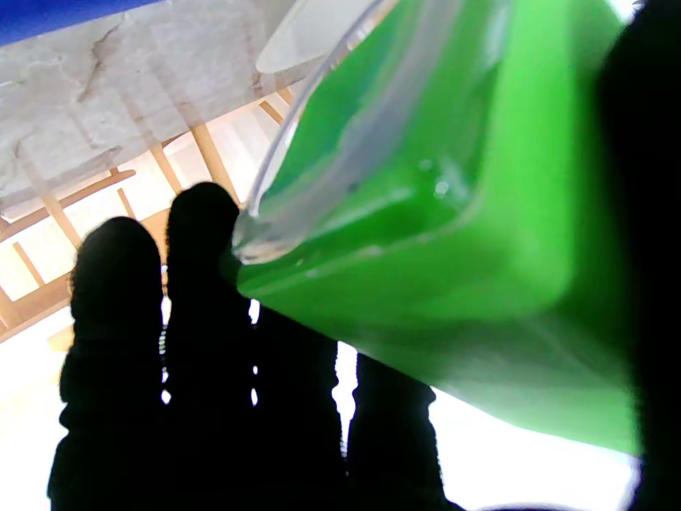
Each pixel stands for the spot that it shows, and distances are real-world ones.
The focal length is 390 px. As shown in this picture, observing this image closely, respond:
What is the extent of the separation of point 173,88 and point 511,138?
0.32 meters

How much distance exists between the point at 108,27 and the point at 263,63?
7.9 cm

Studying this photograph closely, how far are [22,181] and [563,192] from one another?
0.39m

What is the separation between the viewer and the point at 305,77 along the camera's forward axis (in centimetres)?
48.3

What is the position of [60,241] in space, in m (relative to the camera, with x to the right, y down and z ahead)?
(-0.297, -0.015, 0.383)

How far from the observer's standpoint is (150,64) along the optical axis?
9.50 inches

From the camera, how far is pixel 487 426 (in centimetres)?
47.7

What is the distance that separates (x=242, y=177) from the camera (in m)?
0.45

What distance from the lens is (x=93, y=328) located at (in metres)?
0.08

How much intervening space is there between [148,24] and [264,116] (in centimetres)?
27.8

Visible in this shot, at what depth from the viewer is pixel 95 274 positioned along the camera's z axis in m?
0.09

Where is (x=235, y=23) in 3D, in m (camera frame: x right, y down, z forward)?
(-0.069, -0.154, 0.250)

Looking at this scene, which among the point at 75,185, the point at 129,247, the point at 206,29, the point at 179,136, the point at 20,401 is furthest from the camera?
the point at 179,136

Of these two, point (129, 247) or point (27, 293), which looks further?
point (27, 293)

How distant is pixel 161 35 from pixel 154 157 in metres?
0.24

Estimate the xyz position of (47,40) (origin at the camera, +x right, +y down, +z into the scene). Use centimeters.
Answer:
(-13.4, -9.8, 16.4)

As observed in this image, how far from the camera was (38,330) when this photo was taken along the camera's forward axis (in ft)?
1.18

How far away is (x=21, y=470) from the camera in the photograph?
33.8 cm

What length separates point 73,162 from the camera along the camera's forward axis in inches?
12.89

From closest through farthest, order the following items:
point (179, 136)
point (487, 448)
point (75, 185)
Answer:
point (75, 185)
point (179, 136)
point (487, 448)

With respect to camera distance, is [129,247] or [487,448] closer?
[129,247]

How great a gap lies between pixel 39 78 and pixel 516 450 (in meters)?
0.58

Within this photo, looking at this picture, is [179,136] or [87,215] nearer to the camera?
[87,215]
